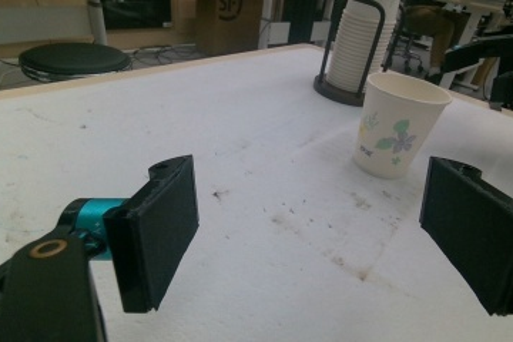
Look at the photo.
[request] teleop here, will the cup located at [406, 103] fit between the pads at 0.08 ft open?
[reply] nope
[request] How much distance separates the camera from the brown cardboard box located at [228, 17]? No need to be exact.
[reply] 8 ft
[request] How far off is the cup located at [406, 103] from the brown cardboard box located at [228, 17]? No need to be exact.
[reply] 8 ft
